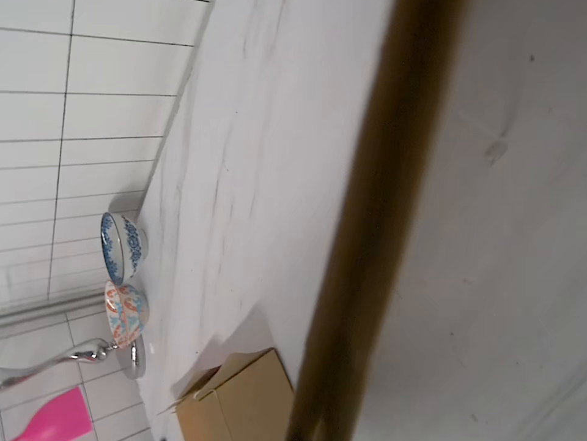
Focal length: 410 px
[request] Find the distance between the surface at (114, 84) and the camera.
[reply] 47.5 cm
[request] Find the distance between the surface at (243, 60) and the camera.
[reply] 41.6 cm
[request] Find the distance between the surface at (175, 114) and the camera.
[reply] 56.1 cm
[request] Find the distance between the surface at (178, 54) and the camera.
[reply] 49.0 cm
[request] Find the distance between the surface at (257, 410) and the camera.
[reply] 46.5 cm
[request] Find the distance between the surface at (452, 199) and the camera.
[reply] 27.1 cm
